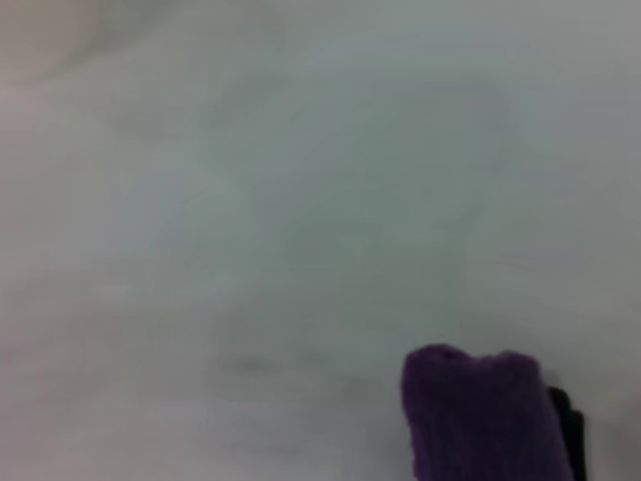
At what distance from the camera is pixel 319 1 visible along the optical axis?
27.3cm

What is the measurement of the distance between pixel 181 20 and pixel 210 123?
0.046 metres

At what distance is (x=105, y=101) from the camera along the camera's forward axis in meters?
0.262

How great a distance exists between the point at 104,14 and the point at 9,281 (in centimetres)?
10.5

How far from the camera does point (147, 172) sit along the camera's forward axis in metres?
0.249

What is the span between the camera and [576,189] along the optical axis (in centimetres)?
23.8

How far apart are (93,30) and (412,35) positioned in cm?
11.5

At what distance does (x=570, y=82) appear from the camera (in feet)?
0.830

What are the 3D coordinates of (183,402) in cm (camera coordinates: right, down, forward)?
(-4.0, 4.7, 21.8)

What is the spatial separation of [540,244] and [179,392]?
0.118m

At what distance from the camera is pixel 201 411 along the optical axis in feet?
0.712

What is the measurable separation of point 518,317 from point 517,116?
2.76 inches

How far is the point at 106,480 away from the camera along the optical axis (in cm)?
21.1

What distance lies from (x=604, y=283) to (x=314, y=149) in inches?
3.98

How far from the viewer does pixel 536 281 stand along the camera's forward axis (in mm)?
227

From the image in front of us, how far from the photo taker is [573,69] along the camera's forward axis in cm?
25.5

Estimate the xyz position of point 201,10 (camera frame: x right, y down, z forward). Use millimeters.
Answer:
(-43, -84, 275)

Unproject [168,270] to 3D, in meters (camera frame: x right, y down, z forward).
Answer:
(-0.047, 0.009, 0.235)
